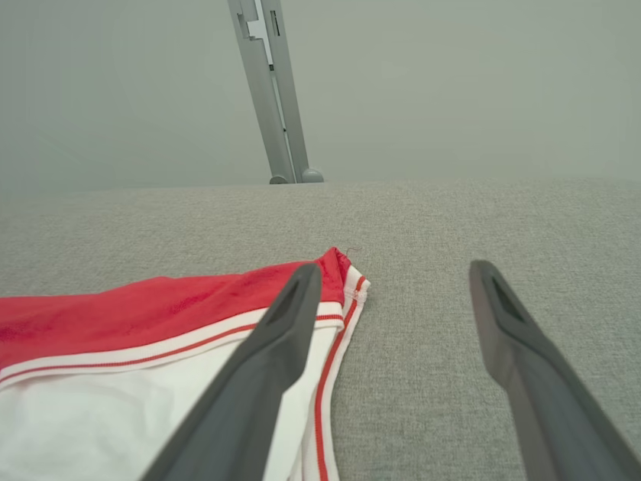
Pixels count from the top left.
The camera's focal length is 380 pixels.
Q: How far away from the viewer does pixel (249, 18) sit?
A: The camera is 592 millimetres from pixel (249, 18).
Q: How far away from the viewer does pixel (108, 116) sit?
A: The camera is 726 millimetres from pixel (108, 116).
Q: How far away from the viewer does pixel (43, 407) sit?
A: The camera is 175 millimetres from pixel (43, 407).
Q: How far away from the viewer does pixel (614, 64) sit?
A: The camera is 514 millimetres from pixel (614, 64).
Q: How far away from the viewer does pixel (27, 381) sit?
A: The camera is 188 millimetres from pixel (27, 381).
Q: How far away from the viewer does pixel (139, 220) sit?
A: The camera is 367 millimetres from pixel (139, 220).
